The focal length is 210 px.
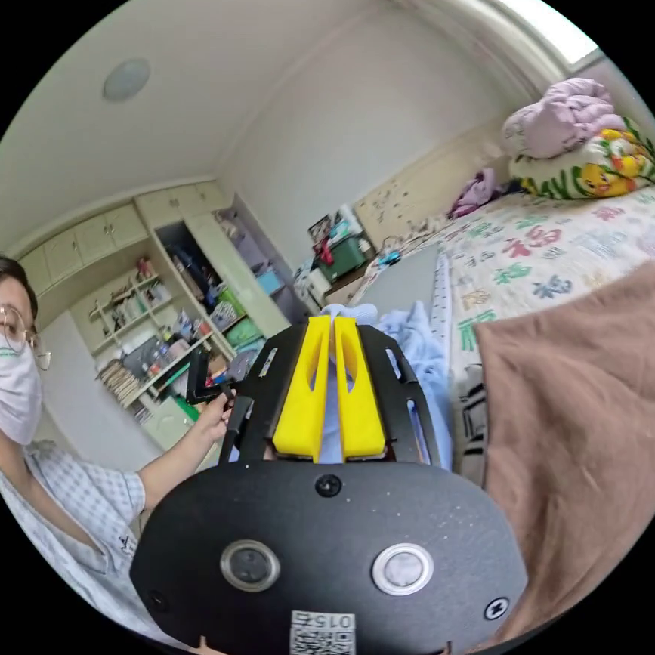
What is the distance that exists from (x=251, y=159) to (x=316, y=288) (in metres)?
2.97

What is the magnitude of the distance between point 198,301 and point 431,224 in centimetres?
375.5

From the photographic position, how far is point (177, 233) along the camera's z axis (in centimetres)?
329.0

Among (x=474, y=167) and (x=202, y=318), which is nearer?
(x=474, y=167)

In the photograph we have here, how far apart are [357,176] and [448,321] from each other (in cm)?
312.8

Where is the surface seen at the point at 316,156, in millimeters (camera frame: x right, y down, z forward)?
(-188, -2825, 2825)

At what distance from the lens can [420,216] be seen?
260.9 cm

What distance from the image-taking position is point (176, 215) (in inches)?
120.01

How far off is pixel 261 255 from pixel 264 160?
81.42 inches

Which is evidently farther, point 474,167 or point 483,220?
point 474,167

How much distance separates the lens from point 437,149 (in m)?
2.06

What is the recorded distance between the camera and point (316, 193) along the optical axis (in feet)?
10.59

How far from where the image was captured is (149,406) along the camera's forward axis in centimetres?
234.5

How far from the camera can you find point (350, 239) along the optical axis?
10.018ft

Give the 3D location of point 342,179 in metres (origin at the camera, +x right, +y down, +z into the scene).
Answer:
(0.236, -2.380, 2.922)

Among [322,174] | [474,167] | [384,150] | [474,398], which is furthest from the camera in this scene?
[322,174]

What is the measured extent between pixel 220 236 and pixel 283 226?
4.288ft

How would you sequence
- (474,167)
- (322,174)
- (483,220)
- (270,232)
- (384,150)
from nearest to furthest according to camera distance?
(483,220) < (474,167) < (384,150) < (322,174) < (270,232)

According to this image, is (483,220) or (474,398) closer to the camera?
(474,398)

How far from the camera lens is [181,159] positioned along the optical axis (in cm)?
264.7

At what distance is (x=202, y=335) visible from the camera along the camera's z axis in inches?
127.84

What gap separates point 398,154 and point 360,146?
23.49 inches

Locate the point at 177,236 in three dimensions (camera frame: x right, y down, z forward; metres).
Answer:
(-2.983, -1.761, 3.349)
